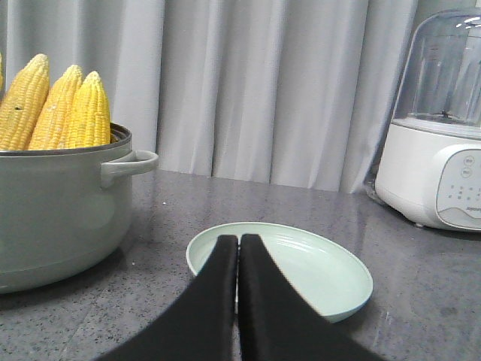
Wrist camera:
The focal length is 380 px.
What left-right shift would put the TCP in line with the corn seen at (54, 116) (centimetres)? 21.1 centimetres left
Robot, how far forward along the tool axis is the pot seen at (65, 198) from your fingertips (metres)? 0.189 metres
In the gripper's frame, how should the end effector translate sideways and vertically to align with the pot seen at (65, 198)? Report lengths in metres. 0.146 metres left, 0.067 metres down
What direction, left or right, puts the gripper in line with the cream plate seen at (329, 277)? right
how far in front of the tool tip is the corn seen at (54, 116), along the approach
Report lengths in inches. 13.0 inches
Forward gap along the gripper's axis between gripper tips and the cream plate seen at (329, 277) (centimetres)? 24.2 centimetres
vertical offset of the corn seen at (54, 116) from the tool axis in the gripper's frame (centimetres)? 2.9 centimetres down
